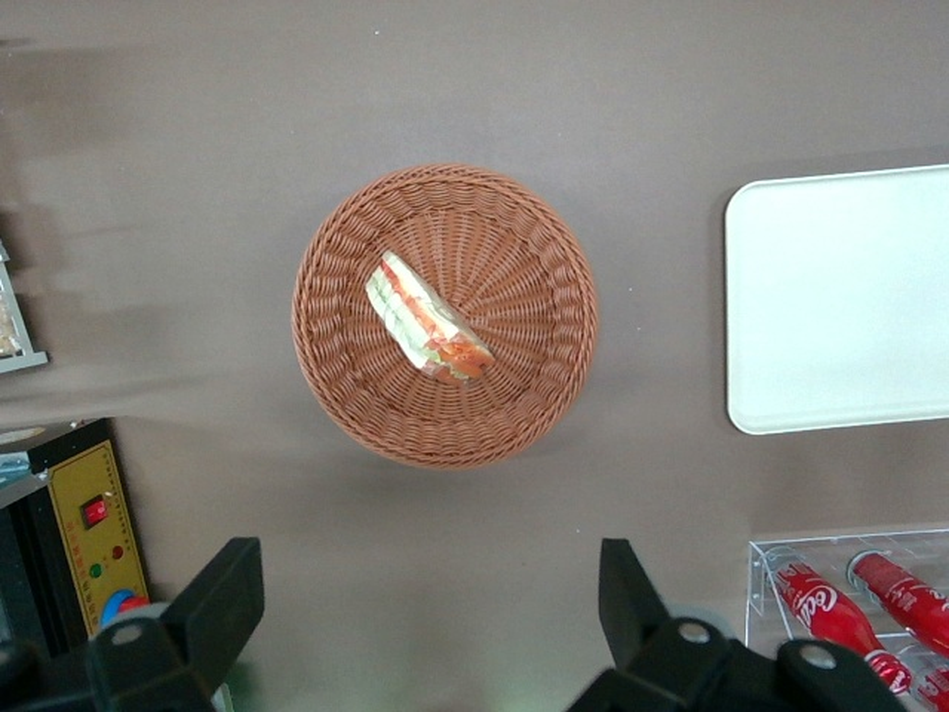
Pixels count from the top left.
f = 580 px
gap fingertips the sandwich seen at 429,315 (inches) = 13.7
the basket seen at 337,377 sideways correction (inches) = left: 5.1
fingers to the basket seen at 337,377 forward along the gripper's pointing direction (inches) = 16.6
